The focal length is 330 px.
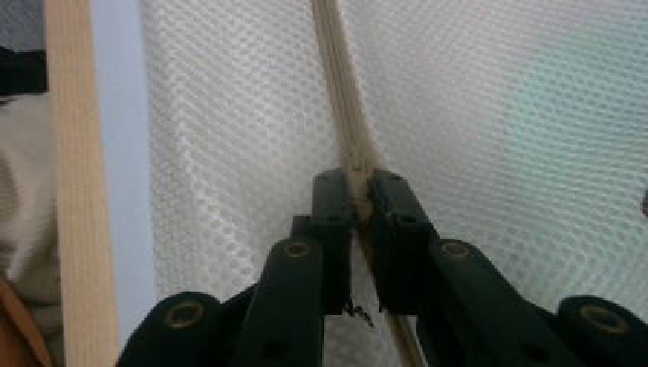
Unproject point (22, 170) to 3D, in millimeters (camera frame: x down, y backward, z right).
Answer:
(-7, -178, -163)

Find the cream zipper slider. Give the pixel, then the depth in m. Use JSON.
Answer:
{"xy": [356, 173], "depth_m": 0.103}

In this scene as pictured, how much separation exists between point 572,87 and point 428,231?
0.12m

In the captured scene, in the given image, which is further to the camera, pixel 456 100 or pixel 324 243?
pixel 456 100

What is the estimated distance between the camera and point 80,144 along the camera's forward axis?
5.45 inches

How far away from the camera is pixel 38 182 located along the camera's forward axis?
17.2 cm

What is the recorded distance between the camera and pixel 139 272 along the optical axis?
12.4 cm

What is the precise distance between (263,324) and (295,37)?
119 millimetres

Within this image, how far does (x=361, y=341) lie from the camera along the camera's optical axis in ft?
0.30

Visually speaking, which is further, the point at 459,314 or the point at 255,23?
the point at 255,23

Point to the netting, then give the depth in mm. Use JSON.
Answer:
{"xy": [564, 98], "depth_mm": 137}

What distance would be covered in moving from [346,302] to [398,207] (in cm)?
2.5

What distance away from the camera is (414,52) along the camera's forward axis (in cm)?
14.1

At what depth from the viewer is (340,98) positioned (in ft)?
0.43

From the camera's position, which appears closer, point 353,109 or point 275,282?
point 275,282

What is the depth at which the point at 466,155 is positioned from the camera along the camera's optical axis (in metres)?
0.13

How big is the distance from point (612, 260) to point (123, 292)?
17.4 centimetres

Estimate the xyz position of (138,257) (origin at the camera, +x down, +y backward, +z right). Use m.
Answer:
(0.028, -0.125, -0.070)

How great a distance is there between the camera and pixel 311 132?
0.389 feet
